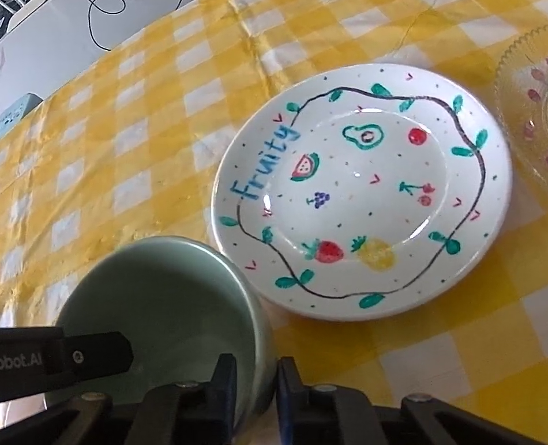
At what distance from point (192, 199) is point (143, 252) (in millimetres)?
100

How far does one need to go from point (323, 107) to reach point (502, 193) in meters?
0.113

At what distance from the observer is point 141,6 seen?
1.283 metres

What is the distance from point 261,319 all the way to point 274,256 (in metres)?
0.077

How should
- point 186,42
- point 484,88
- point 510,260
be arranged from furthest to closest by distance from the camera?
point 186,42, point 484,88, point 510,260

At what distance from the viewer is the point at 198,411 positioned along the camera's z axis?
0.087 metres

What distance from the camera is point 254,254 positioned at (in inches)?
8.01

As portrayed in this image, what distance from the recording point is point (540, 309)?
5.90 inches

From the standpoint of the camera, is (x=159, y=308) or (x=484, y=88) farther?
(x=484, y=88)

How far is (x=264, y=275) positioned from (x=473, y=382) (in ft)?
0.333

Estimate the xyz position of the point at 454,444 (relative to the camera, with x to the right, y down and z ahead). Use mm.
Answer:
(32, 38, 64)

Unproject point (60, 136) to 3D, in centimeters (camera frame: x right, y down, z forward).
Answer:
(-19.8, -8.5, 36.7)

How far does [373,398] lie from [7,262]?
301 millimetres

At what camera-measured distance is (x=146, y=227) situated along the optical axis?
0.257 metres

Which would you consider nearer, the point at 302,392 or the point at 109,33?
the point at 302,392

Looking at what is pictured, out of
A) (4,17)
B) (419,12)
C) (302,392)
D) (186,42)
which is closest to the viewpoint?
(302,392)

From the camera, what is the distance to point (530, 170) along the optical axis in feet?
0.578

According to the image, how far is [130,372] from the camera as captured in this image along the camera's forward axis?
0.536ft

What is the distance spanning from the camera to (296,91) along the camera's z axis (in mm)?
247

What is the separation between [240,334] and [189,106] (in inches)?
7.87

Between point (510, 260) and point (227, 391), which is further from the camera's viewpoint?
point (510, 260)

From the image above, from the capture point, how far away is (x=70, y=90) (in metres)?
0.414

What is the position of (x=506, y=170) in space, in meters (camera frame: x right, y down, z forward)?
(0.102, -0.025, 0.171)
